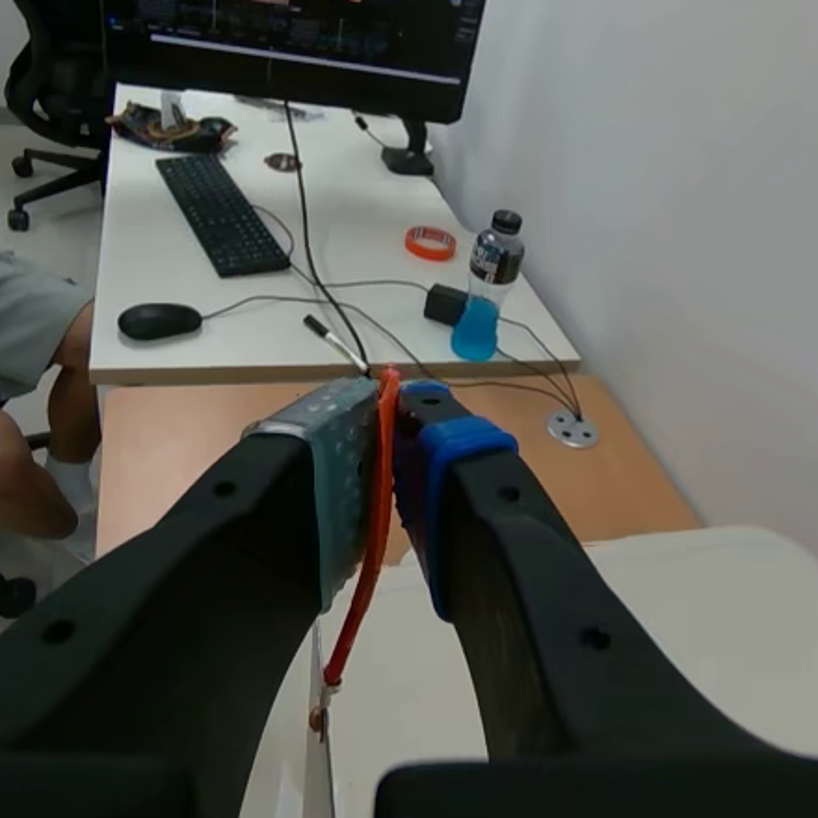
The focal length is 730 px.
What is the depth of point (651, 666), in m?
0.062
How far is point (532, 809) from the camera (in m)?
0.042
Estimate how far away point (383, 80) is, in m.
1.254
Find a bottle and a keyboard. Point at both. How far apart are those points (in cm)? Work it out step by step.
Bottle: at (499, 251), depth ≈ 96.1 cm
Keyboard: at (235, 237), depth ≈ 116.1 cm
Difference across the image ≈ 41.5 cm
Depth difference = 116.1 − 96.1 = 20.0 cm
Straight-line distance = √(difference across the image² + depth difference²) = √(41.5² + 20.0²) = 46.1 cm
